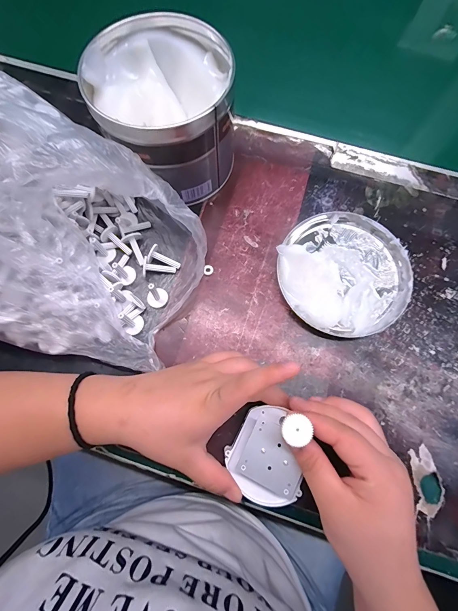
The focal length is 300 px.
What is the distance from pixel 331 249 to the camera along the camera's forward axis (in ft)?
1.01

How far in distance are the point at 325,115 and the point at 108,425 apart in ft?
3.01

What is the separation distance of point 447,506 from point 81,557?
29.2 centimetres

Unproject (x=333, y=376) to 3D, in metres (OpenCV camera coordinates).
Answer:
(0.097, 0.066, 0.274)

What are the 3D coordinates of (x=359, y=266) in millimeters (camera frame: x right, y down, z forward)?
(134, -39, 302)

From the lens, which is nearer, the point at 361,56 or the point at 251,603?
the point at 251,603

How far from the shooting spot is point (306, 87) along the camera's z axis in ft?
2.50

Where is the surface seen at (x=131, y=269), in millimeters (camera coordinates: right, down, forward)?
(-100, -37, 302)

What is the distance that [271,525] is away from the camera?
0.41 meters

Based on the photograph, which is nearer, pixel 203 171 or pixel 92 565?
pixel 92 565

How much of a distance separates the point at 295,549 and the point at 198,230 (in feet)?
1.41

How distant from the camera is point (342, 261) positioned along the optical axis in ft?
0.99

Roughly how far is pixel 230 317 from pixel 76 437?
0.520 ft

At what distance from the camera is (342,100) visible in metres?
0.77

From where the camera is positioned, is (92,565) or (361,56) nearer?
(92,565)

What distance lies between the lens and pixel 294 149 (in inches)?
13.58

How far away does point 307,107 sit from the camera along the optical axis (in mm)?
799

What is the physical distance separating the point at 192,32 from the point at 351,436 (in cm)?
36.1

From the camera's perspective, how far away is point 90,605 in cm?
19.3

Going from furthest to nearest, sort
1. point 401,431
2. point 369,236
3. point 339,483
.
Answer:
point 369,236
point 401,431
point 339,483

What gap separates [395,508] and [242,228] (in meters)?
0.26

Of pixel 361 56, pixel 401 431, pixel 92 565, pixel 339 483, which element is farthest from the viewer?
pixel 361 56

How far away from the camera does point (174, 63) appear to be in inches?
11.30
